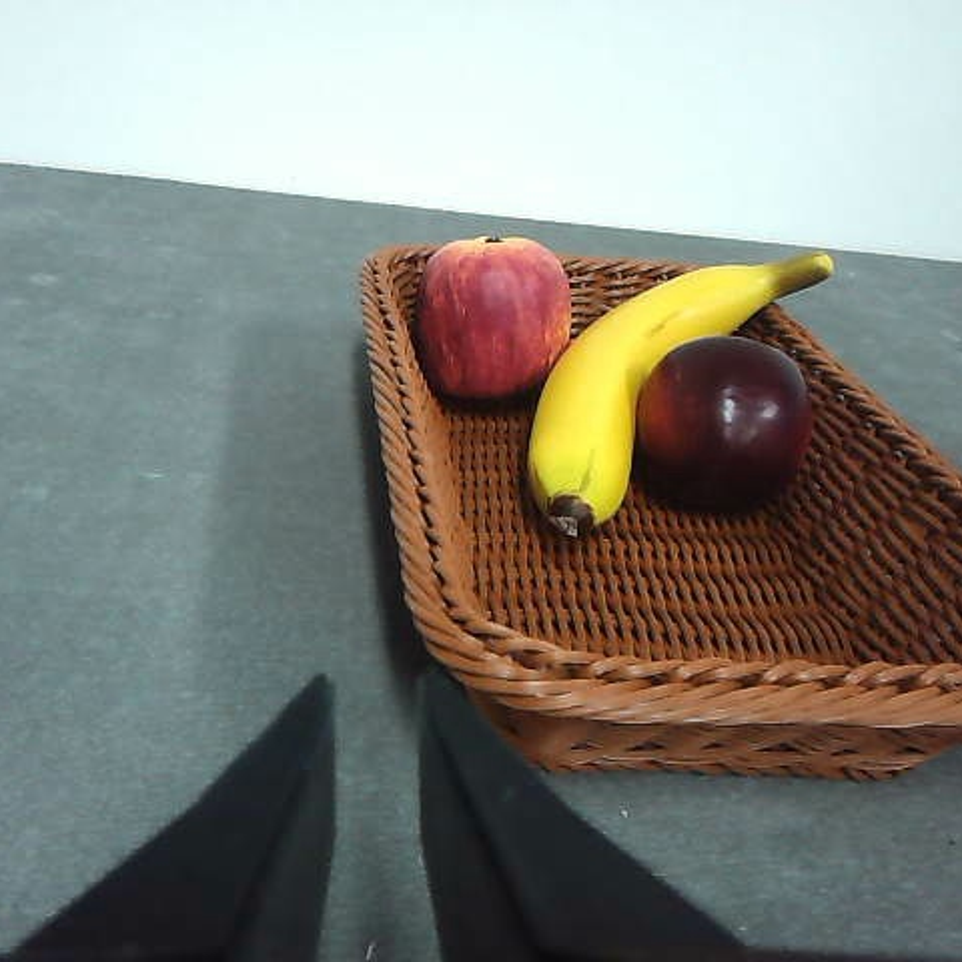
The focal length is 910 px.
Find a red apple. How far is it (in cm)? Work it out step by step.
Pixel: (494, 313)
Opposite edges: (493, 239), (493, 397)
Size in pixels = 397 - 239 = 158 px
Physical size ~ 6.8 cm
Depth = focal length * physical size / size in pixels = 910 * 6.8 / 158 = 39.2 cm
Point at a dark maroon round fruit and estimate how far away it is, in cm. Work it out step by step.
Pixel: (724, 415)
Opposite edges: (724, 337), (724, 510)
Size in pixels = 510 - 337 = 173 px
Physical size ~ 6.7 cm
Depth = focal length * physical size / size in pixels = 910 * 6.7 / 173 = 35.2 cm
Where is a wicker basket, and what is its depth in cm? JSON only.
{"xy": [684, 684], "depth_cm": 20.9}
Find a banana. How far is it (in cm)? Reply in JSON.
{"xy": [624, 383], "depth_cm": 36.4}
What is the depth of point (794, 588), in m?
0.329
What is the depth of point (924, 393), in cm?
51.6
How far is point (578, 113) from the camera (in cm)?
67.7
